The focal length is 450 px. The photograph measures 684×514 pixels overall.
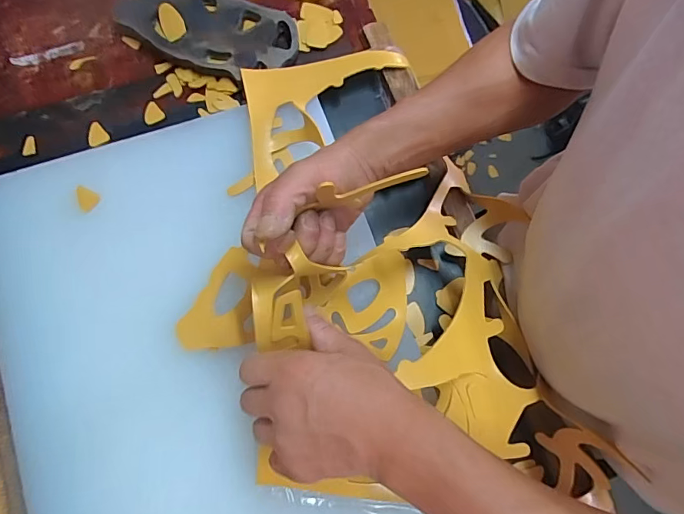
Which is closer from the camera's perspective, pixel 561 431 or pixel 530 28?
pixel 530 28

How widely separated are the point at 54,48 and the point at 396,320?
56.0 centimetres

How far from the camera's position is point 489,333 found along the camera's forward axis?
0.42 m

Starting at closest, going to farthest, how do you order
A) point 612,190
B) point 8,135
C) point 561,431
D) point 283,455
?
point 612,190
point 283,455
point 561,431
point 8,135

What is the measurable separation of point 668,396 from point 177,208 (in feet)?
1.61

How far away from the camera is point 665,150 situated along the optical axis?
0.759 feet

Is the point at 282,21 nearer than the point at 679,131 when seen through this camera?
No

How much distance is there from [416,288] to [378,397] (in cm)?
23.4

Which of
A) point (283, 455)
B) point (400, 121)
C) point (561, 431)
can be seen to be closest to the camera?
point (283, 455)

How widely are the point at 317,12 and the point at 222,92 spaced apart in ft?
0.58

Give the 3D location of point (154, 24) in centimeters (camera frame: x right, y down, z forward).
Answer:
(-24.0, -29.8, 57.4)

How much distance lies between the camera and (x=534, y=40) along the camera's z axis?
13.10 inches

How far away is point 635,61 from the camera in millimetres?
254

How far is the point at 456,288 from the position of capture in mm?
518

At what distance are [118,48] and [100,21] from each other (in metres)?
0.05

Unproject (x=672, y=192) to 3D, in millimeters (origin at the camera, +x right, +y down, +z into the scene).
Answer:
(173, -34, 229)

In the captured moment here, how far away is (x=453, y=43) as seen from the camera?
1.44m

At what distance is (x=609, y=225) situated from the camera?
28.3cm

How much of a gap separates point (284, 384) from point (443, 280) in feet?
0.90

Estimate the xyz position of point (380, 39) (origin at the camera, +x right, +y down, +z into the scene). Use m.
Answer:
(0.050, -0.283, 0.576)

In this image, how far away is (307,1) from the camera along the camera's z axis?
0.61m

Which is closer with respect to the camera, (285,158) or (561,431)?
(561,431)

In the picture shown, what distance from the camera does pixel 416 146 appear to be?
0.39 m
